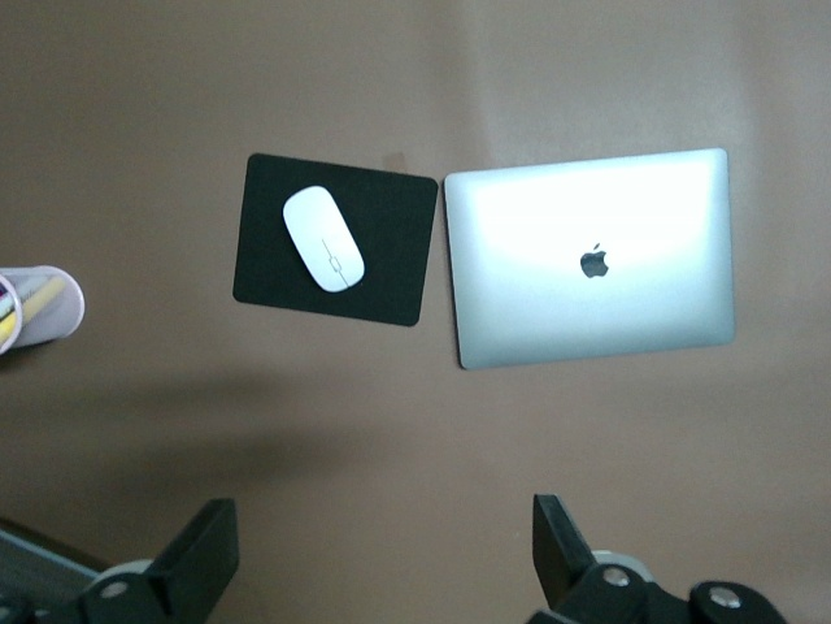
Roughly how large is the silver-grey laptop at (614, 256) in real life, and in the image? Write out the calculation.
Physical size ≈ 30.3 cm
Opposite edges: (453, 272), (730, 245)
Size in the image = √((730 - 453)² + (272 - 245)²) = 278 px
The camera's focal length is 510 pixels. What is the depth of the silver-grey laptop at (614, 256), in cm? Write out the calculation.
Distance from the camera = focal length × physical size / size in the image = 510 × 30.3 / 278 = 55.6 cm
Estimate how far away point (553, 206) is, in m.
0.535
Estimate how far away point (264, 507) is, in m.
0.574
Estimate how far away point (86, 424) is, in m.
0.565
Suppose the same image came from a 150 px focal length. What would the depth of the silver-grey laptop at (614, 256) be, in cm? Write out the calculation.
Distance from the camera = focal length × physical size / size in the image = 150 × 30.3 / 278 = 16.3 cm
